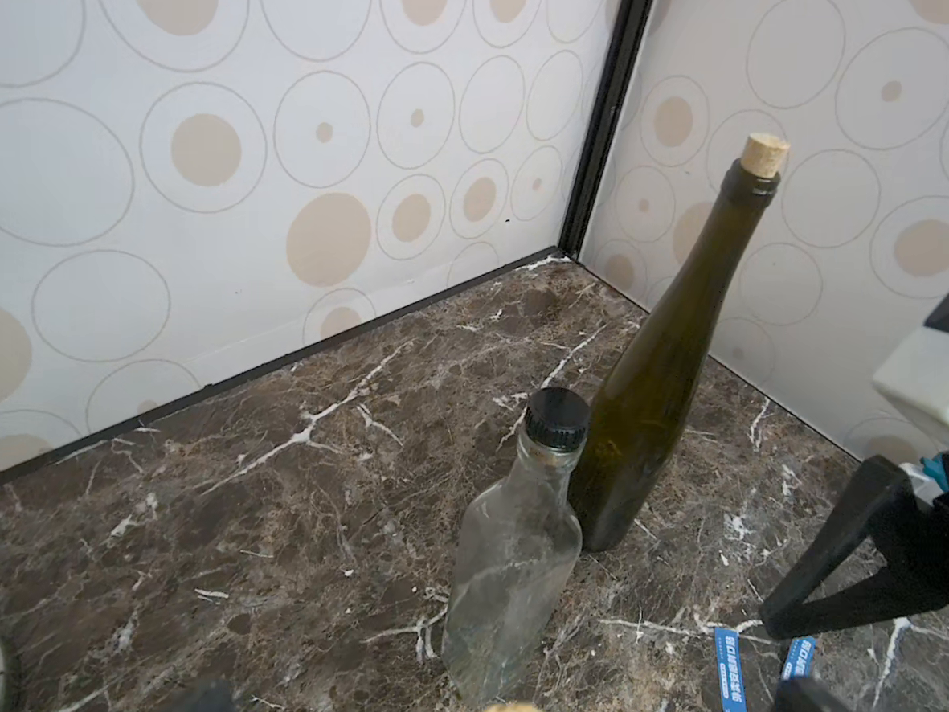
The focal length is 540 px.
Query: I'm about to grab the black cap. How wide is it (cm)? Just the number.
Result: 2.7
